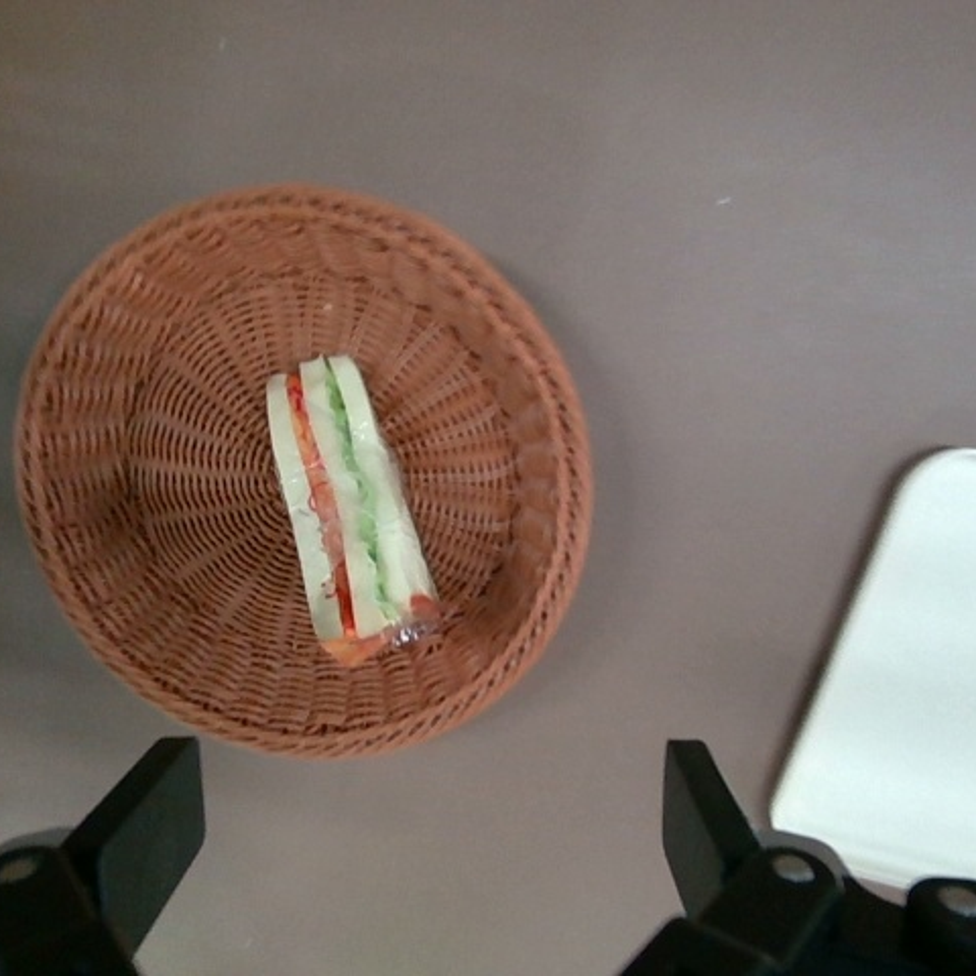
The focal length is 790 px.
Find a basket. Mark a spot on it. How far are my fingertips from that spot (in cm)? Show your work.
Where the fingertips would meet: pixel (439, 751), depth ~ 16.3 cm
Basket: pixel (155, 517), depth ~ 45.0 cm
Forward = object depth - fingertip depth = 45.0 - 16.3 = 28.7 cm
Right of the fingertips ~ -18.4 cm
Down from the fingertips ~ -4.2 cm
Distance = sqrt(forward**2 + right**2 + down**2) = sqrt(28.7**2 + (-18.4)**2 + (-4.2)**2) = 34.3 cm
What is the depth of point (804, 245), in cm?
40.6
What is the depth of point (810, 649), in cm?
45.9
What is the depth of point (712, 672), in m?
0.465
